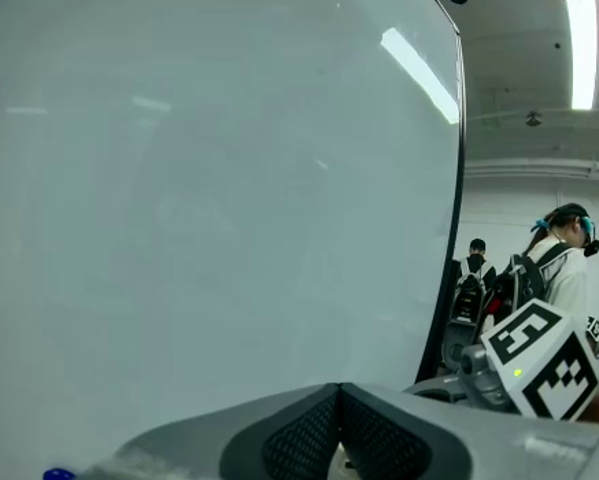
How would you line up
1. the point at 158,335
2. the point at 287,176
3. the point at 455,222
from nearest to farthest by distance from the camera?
the point at 158,335, the point at 287,176, the point at 455,222

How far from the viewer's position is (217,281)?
0.118 metres

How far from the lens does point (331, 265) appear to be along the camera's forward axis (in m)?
0.164

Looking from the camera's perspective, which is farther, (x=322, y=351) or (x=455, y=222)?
(x=455, y=222)

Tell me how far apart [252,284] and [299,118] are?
0.402 feet

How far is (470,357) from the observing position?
11.4cm

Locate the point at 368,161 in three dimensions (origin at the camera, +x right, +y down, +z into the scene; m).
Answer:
(0.062, -0.075, 0.184)

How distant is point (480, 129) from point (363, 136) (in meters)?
3.384

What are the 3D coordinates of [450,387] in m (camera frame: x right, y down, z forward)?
(0.132, 0.128, 0.124)

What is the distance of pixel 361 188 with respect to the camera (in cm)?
18.0

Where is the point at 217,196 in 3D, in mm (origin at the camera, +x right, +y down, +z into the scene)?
(-48, -26, 120)

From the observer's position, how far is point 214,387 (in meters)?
0.111

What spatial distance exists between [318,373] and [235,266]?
11.7cm

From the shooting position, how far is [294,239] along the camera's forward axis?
0.146 meters

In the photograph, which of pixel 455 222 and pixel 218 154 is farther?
pixel 455 222

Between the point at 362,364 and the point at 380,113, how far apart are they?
0.262 m

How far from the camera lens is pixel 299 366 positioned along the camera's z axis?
0.146m

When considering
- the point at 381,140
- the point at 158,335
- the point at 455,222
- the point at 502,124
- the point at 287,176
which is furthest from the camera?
the point at 502,124

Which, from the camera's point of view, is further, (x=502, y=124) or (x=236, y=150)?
(x=502, y=124)

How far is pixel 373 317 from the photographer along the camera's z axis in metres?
0.190

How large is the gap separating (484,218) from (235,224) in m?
3.483

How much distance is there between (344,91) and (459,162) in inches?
8.95

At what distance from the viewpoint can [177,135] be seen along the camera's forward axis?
0.107 metres
